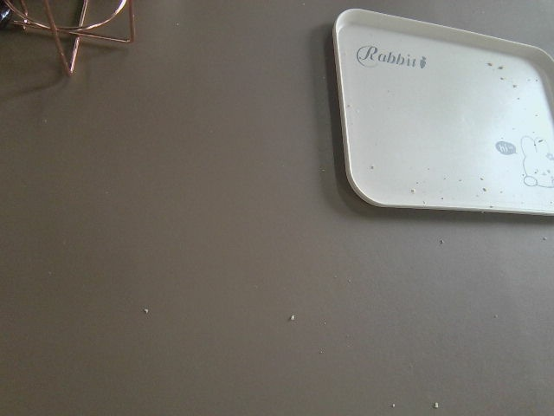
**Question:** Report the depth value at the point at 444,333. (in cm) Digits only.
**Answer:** 35.7

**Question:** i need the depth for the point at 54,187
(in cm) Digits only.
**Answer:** 30.2

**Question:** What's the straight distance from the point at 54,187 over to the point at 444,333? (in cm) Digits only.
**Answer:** 34.4

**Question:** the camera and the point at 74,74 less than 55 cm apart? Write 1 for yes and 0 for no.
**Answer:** 1

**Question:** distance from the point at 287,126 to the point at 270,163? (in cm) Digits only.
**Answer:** 4.2

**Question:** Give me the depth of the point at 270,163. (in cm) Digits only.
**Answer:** 36.0

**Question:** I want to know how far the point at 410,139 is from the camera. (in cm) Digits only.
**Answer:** 41.1

